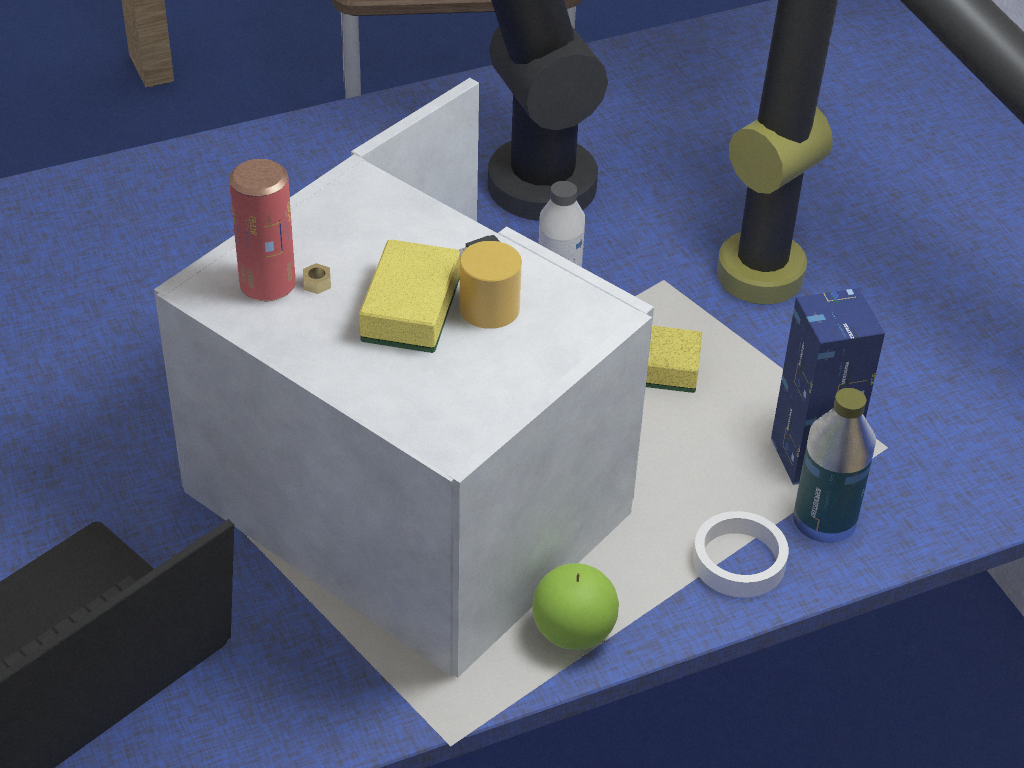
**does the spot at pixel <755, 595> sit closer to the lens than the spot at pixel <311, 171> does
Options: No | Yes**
Yes

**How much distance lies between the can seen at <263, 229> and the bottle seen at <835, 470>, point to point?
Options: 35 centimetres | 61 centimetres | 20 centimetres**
61 centimetres

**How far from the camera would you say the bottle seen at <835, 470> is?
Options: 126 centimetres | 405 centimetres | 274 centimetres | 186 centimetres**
186 centimetres

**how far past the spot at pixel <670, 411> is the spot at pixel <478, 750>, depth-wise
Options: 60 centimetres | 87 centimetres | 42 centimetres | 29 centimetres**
60 centimetres

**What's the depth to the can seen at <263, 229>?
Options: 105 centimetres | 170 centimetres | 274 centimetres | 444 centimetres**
170 centimetres

